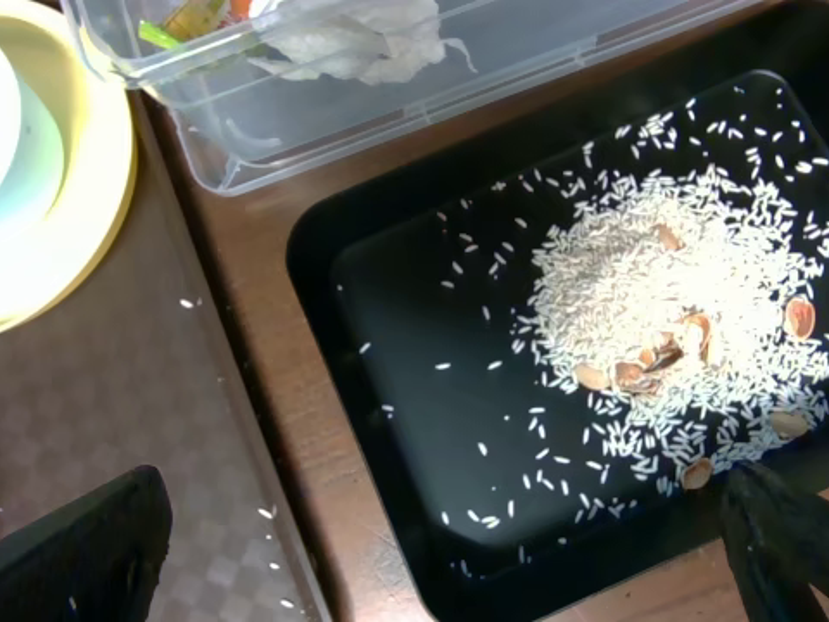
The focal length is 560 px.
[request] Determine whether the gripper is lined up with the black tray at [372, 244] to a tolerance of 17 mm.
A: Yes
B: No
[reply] B
